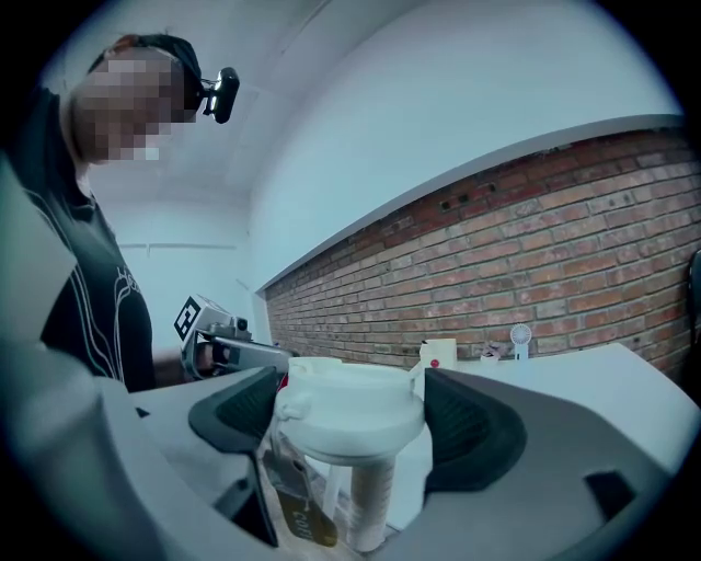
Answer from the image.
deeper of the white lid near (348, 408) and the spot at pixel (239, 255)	The spot at pixel (239, 255).
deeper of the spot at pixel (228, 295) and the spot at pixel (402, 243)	The spot at pixel (228, 295).
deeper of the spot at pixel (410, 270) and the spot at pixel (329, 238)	The spot at pixel (329, 238).
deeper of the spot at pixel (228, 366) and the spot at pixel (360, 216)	The spot at pixel (360, 216).
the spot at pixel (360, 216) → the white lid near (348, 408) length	75.4 centimeters.
